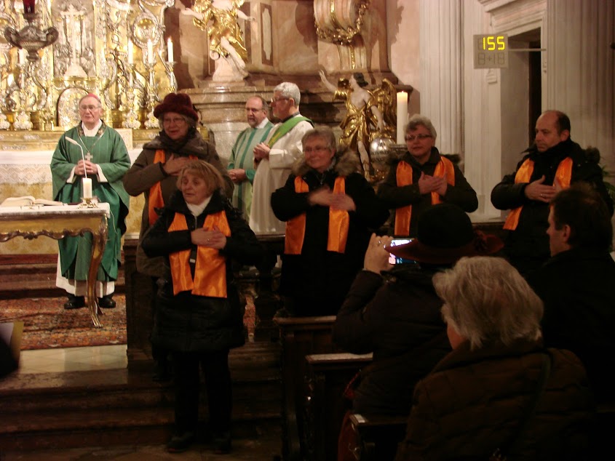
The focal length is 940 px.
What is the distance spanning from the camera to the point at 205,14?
9.77 metres

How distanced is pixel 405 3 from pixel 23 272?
4709 millimetres

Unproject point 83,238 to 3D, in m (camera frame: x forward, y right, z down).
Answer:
(7.49, -1.78, 0.06)

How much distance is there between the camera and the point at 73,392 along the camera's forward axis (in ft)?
17.2

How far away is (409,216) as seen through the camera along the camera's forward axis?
511 cm

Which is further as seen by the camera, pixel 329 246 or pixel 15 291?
pixel 15 291

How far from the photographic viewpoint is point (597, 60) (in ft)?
21.3

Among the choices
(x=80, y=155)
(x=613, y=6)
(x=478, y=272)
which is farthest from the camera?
(x=80, y=155)

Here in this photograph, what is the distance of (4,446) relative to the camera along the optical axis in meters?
5.00

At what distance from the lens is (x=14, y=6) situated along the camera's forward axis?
9.64 m

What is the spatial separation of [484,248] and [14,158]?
702cm

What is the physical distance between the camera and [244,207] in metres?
7.00

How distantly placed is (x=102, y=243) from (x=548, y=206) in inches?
132

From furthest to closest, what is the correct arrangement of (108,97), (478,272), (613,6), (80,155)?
(108,97), (80,155), (613,6), (478,272)

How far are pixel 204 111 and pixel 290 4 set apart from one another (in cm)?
173

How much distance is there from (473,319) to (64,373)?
3.74 meters

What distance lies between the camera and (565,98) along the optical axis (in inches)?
259

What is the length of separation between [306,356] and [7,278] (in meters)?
5.56

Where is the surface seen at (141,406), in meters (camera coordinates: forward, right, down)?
(5.22, -0.92, 0.97)

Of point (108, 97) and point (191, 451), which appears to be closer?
point (191, 451)

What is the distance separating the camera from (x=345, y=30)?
9.95m

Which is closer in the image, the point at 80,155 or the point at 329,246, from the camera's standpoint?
the point at 329,246

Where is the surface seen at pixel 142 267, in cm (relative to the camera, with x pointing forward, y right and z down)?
(513, -90, 20)
